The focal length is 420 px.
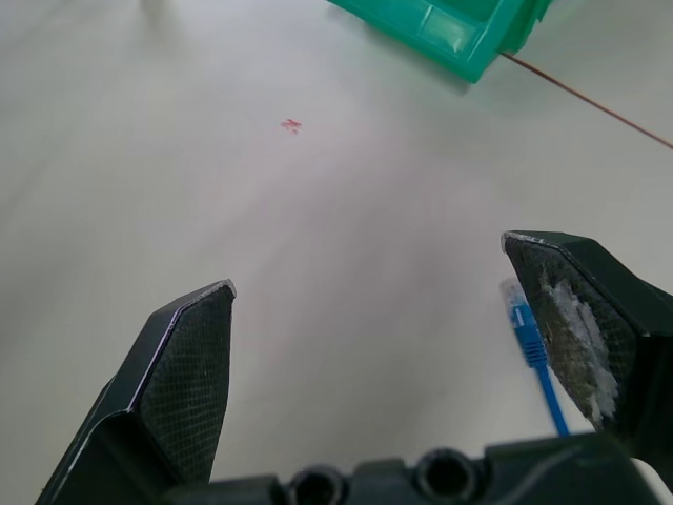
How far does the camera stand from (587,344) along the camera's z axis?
0.070 m

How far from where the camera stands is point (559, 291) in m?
0.077

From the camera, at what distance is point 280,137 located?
23.9 cm

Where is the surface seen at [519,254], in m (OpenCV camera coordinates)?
(0.043, 0.000, 0.094)

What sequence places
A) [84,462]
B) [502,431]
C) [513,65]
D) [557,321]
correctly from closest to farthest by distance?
[84,462] → [557,321] → [502,431] → [513,65]

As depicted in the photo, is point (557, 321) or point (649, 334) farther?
point (557, 321)

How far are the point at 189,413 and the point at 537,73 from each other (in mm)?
271

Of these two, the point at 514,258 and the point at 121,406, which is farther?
the point at 514,258

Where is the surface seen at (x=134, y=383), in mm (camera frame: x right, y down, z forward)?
(-30, 20, 63)

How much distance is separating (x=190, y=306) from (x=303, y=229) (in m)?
0.134

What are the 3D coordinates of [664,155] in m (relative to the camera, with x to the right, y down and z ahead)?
(0.192, -0.056, 0.236)

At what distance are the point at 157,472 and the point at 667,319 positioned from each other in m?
0.080

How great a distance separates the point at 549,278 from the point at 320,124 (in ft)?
0.609

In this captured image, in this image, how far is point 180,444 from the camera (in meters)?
0.067

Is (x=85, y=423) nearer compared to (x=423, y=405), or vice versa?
(x=85, y=423)

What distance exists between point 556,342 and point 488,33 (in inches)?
8.01

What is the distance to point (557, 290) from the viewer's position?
0.253ft

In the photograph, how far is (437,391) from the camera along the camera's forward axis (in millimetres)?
186

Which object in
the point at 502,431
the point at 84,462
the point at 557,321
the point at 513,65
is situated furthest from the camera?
the point at 513,65

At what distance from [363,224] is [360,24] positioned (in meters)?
0.147

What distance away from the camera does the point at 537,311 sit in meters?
0.088

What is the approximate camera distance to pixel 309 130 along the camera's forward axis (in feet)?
0.786

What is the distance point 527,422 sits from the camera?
0.601 feet
